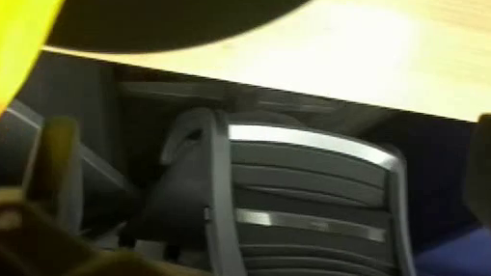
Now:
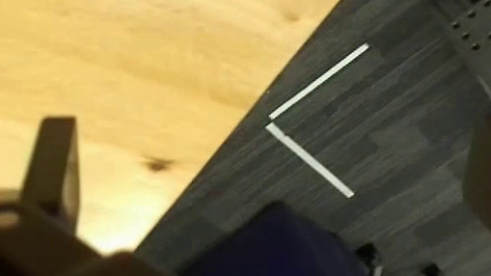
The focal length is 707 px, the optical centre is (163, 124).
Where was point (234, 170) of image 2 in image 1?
out of view
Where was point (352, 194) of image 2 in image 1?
out of view
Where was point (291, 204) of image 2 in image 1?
out of view
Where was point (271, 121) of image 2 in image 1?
out of view
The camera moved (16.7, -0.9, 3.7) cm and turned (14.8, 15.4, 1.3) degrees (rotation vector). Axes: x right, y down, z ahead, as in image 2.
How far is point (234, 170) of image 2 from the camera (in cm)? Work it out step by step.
In image 1: out of view, so can't triangulate
Depth ≈ 158.9 cm
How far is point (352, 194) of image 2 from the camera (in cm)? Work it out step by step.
In image 1: out of view, so can't triangulate
Depth ≈ 173.8 cm
